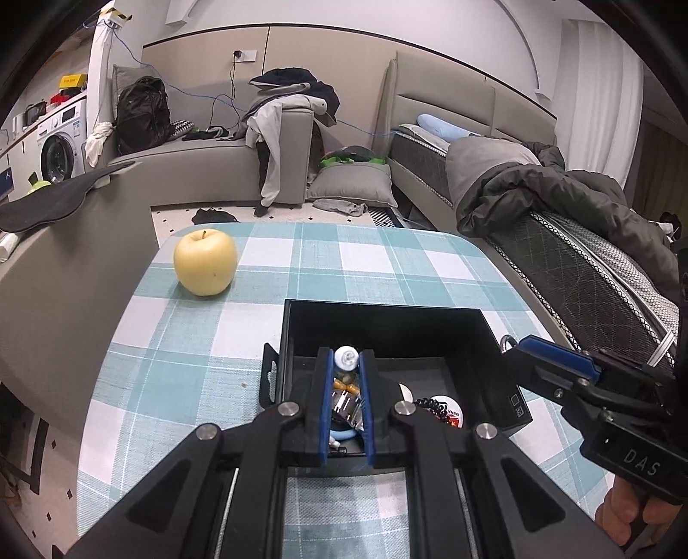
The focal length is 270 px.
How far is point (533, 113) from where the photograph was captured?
148.4 cm

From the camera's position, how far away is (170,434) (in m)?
0.158

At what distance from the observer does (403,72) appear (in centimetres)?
128.7

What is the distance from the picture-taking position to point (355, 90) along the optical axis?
142.4 cm

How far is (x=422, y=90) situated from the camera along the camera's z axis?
1373 millimetres

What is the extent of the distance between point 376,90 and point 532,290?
1659 millimetres

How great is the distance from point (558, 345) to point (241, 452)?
6.70 inches

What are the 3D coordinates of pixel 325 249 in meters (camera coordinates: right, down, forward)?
(-0.027, -0.066, 0.393)

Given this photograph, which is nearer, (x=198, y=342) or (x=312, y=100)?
(x=198, y=342)

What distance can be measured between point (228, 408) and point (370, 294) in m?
0.212

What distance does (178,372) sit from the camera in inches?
8.01

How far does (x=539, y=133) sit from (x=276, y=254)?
2669 millimetres

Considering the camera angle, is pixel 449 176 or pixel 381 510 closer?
pixel 381 510

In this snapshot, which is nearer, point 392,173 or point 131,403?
point 131,403

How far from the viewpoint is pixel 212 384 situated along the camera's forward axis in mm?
204

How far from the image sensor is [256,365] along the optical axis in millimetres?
228

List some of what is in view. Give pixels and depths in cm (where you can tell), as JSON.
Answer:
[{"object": "checked table", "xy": [387, 257], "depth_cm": 40.3}, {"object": "sofa", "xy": [206, 168], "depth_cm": 104.0}, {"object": "yellow apple", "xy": [205, 267], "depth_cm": 24.3}, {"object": "black open box", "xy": [387, 320], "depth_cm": 21.8}, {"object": "grey counter", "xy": [64, 240]}, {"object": "bed", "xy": [559, 224], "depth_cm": 51.2}]

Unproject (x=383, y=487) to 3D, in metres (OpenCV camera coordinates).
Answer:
(0.030, 0.147, 0.159)
